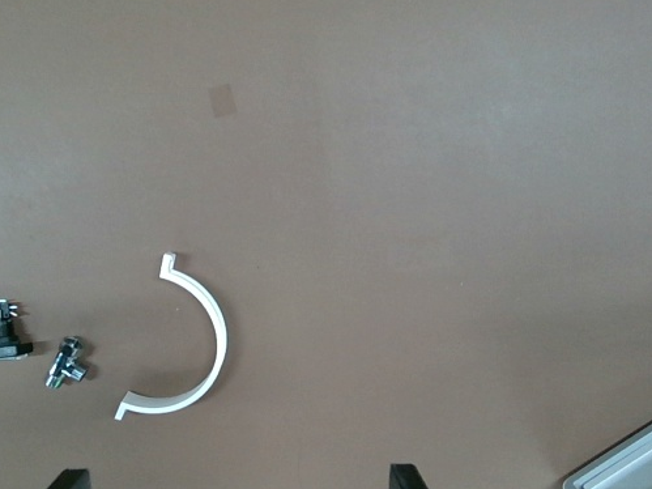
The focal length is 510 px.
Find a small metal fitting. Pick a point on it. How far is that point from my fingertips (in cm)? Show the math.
Where the fingertips would meet: pixel (242, 478), depth ~ 16.4 cm
Small metal fitting: pixel (67, 362), depth ~ 55.8 cm
Forward = object depth - fingertip depth = 55.8 - 16.4 = 39.4 cm
Right of the fingertips ~ -21.9 cm
Down from the fingertips ~ 2.2 cm
Straight-line distance = sqrt(forward**2 + right**2 + down**2) = sqrt(39.4**2 + (-21.9)**2 + 2.2**2) = 45.1 cm
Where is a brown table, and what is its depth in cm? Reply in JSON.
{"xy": [440, 164], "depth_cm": 52.0}
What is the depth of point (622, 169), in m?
0.514
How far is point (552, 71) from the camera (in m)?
0.501
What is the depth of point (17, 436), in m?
0.587
